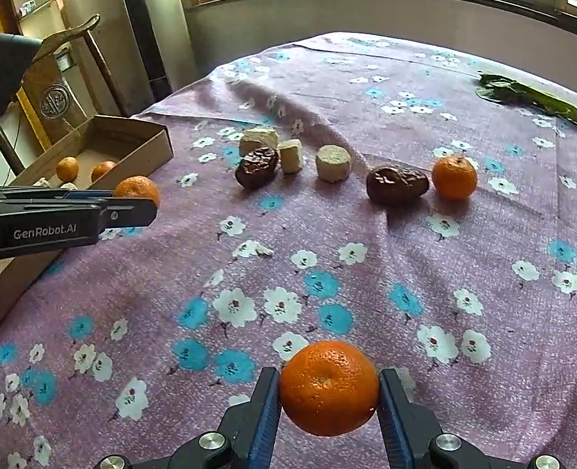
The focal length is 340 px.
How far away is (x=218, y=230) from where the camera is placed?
258mm

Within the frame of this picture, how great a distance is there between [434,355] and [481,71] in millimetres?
490

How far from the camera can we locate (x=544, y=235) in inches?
8.03

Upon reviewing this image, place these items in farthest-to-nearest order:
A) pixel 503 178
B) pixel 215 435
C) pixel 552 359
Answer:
pixel 503 178 > pixel 552 359 > pixel 215 435

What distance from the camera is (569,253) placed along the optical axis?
0.613ft

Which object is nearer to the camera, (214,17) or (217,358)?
(217,358)

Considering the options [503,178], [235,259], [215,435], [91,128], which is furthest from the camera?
[91,128]

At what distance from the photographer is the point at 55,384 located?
18.2 centimetres

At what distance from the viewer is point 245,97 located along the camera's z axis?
45.3 centimetres

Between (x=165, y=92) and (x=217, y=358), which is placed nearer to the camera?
(x=217, y=358)

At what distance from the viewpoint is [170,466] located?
6.1 centimetres

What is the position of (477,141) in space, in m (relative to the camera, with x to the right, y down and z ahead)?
(0.192, -0.105, 0.303)

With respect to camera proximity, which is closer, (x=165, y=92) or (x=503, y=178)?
(x=503, y=178)

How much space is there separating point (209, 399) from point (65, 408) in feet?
0.367

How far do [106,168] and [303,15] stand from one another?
1441 millimetres

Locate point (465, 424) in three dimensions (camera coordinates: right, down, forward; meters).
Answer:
(0.086, 0.091, 0.129)

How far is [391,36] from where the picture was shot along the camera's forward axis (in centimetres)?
117.4

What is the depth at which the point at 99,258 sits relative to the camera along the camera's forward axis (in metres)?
0.260

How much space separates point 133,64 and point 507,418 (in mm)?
2267

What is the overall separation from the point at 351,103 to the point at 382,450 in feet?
1.214

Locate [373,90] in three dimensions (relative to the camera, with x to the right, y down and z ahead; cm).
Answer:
(10.7, -19.5, 41.1)

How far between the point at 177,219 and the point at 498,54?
1.224 metres

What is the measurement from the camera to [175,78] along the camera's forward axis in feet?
5.928
